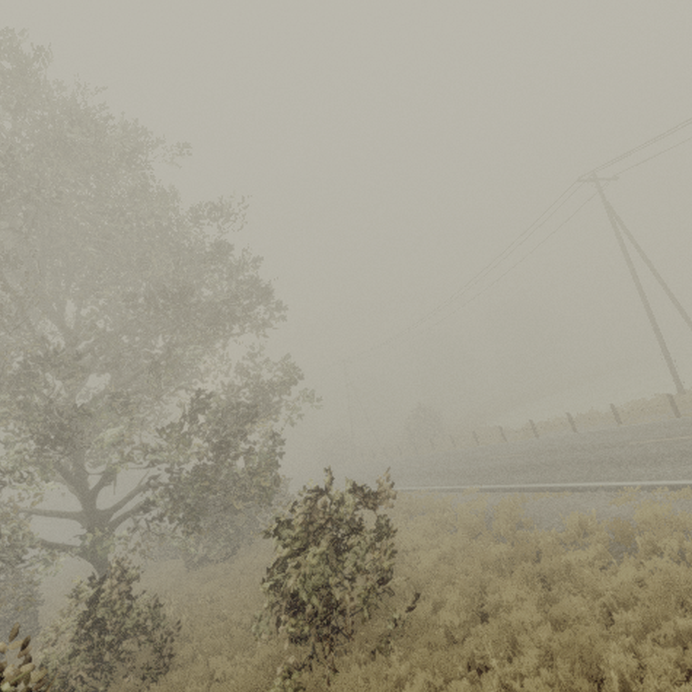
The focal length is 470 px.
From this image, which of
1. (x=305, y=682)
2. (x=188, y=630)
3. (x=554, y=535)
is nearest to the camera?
(x=305, y=682)

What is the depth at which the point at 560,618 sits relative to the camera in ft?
23.0

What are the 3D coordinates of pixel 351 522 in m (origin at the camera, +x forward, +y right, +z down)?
(9.17, 0.13, 3.47)

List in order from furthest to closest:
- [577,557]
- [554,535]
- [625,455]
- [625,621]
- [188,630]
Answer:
1. [625,455]
2. [188,630]
3. [554,535]
4. [577,557]
5. [625,621]

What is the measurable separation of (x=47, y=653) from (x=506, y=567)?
9277 mm

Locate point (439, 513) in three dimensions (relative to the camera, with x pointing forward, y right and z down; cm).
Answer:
(1487, 301, 538)

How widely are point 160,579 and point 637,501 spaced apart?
1826 centimetres

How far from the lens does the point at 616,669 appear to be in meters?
5.60

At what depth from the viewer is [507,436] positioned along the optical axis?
29.8m

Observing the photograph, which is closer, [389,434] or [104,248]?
[104,248]

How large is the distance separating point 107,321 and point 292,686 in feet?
51.6

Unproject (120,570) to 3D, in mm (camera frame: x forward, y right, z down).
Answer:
(10419, -4948, 4949)

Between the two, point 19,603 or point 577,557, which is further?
point 19,603

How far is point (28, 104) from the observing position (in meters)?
13.5

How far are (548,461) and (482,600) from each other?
995cm

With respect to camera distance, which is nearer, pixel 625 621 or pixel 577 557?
pixel 625 621

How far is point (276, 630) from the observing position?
9.69 m

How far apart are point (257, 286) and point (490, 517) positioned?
428 inches

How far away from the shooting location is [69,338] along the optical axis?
17068 mm

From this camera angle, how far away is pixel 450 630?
7.91 metres
